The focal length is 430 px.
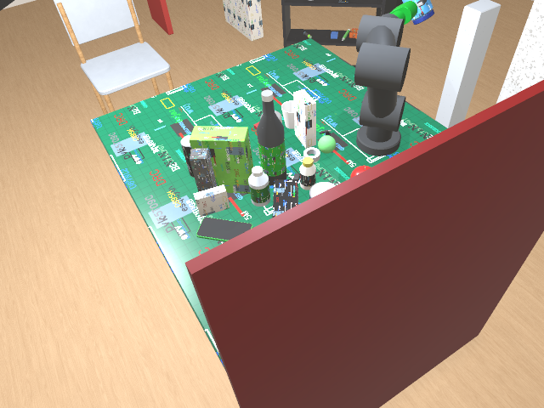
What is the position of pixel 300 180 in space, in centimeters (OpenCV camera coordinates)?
(8.4, -6.9, 128.5)

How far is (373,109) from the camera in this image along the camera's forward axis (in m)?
1.25

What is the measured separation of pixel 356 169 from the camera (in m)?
1.24

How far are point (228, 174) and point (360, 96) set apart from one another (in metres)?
0.65

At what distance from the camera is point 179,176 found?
1369 mm

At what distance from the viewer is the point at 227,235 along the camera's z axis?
1.18 m

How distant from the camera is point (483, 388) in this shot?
5.456 ft

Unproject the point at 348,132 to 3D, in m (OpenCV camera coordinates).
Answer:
(0.256, -0.242, 1.459)

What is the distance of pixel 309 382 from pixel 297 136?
78.3cm

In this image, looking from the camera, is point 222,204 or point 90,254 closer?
point 222,204

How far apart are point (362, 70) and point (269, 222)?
0.66 meters

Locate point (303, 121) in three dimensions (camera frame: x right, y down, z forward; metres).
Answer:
(0.097, -0.259, 1.354)

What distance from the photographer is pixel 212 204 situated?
1.23m

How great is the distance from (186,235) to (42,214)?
1634 mm

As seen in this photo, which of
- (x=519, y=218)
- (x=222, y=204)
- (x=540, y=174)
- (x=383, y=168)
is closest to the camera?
(x=383, y=168)

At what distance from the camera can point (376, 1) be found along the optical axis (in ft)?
7.83

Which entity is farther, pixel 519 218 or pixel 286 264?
pixel 519 218

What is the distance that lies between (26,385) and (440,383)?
1674mm

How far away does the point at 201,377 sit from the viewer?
1766 mm

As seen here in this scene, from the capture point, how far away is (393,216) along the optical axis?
2.304 ft

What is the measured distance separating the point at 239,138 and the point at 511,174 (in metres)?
0.65

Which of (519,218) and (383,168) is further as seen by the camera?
(519,218)

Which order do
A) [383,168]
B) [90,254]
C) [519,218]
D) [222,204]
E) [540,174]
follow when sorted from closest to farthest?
[383,168] < [540,174] < [519,218] < [222,204] < [90,254]
